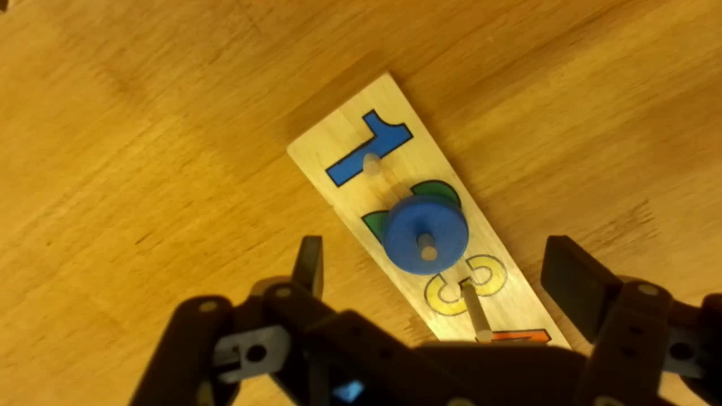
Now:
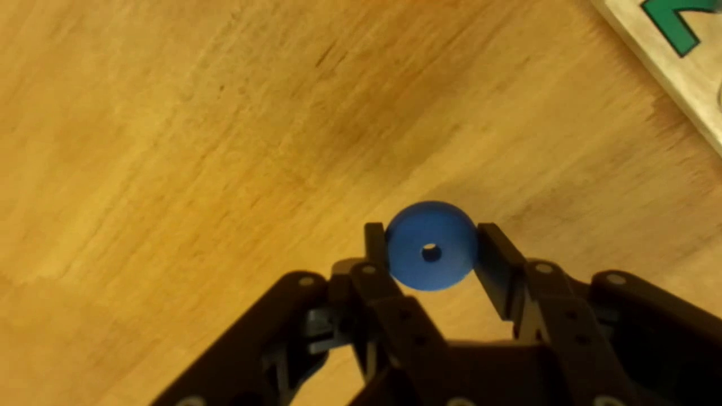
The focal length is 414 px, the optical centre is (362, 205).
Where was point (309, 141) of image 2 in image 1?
[126, 295]
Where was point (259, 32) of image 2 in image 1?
[87, 210]
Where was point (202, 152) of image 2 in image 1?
[25, 287]
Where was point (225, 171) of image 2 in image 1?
[45, 305]
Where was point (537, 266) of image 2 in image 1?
on the gripper
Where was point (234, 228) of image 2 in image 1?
[50, 350]
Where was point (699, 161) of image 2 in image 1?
hidden
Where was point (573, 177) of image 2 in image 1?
hidden
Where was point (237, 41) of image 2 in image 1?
[66, 212]
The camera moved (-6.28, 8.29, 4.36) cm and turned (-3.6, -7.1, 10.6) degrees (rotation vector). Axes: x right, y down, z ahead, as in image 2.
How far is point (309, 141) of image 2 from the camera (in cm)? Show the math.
Same point in image 1: (126, 295)
Lens distortion: small
Corrected for the turn = (126, 295) rotated by (3.6, 7.1, -10.6) degrees = (209, 298)
Disparity in y = 298 - 141 = 157 px
Pixels from centre = 298 - 205 = 93 px
Depth = (focal length * move down - pixels from centre * move ahead) / disparity = (414 * 8.29 - 93 * 4.36) / 157 = (3432.06 - 405.48) / 157 = 3026.58 / 157 = 19.3 cm
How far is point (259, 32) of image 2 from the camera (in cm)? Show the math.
Same point in image 1: (87, 210)
Lens distortion: small
Corrected for the turn = (87, 210) rotated by (3.6, 7.1, -10.6) degrees = (159, 227)
Disparity in y = 227 - 32 = 195 px
Pixels from centre = 227 - 205 = 22 px
Depth = (focal length * move down - pixels from centre * move ahead) / disparity = (414 * 8.29 - 22 * 4.36) / 195 = (3432.06 - 95.92) / 195 = 3336.14 / 195 = 17.1 cm
